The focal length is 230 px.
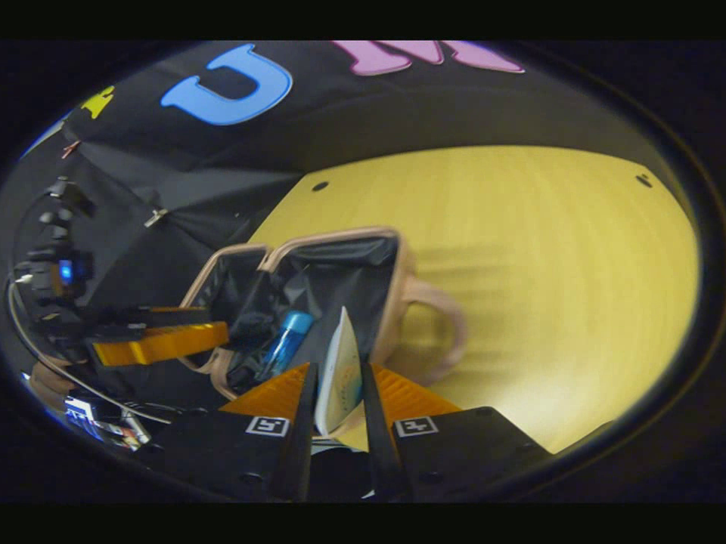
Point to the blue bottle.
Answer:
(285,344)

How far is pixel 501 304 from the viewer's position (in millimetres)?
240

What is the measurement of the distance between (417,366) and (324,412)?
19.0 cm

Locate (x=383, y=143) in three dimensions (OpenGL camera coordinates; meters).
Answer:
(0.069, 0.395, -0.513)

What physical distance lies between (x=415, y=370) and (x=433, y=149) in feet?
1.91

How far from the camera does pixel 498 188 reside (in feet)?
1.15

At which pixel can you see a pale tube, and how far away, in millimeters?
(340, 370), 112 millimeters

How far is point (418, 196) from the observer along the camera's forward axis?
0.41 metres

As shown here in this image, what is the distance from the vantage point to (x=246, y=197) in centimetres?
62.3

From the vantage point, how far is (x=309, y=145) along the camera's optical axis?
0.55m

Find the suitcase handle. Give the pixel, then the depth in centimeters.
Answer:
(436, 325), 26.5 centimeters

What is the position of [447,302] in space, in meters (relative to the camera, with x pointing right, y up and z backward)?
(0.102, -0.039, -0.260)

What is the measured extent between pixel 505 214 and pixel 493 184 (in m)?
0.10

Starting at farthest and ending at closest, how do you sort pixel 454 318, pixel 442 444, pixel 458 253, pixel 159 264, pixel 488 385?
pixel 159 264
pixel 458 253
pixel 454 318
pixel 488 385
pixel 442 444

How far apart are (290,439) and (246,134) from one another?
0.69 metres

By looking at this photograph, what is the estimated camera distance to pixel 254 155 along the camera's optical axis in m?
0.51

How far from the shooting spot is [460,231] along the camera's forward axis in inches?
13.07

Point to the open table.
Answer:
(568, 248)

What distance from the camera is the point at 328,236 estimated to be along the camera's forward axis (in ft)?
1.06

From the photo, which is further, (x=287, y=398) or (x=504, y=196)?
(x=504, y=196)

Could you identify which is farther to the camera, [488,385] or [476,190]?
[476,190]
